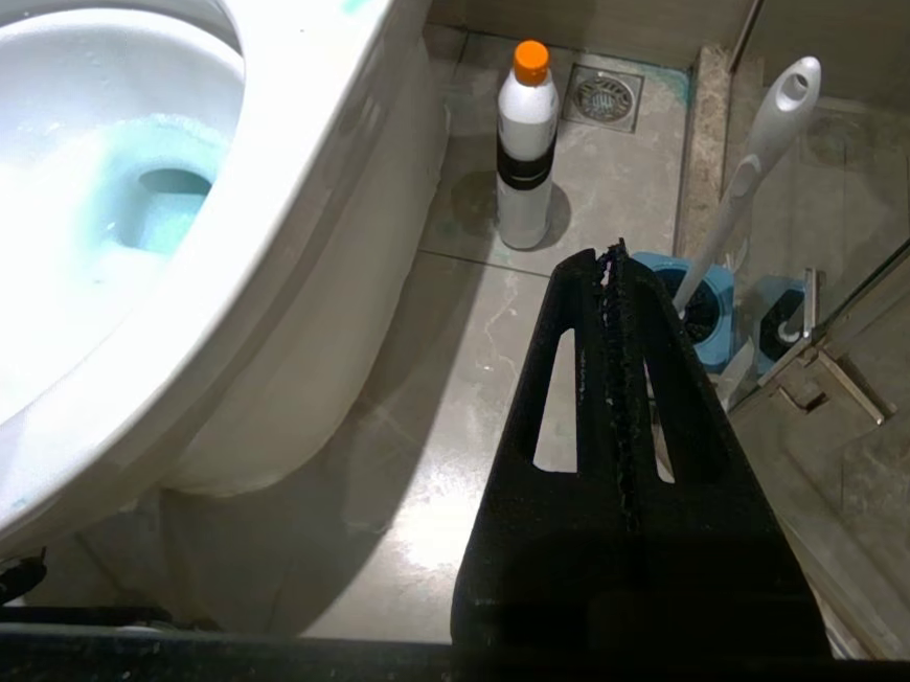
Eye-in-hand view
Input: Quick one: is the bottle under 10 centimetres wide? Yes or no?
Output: Yes
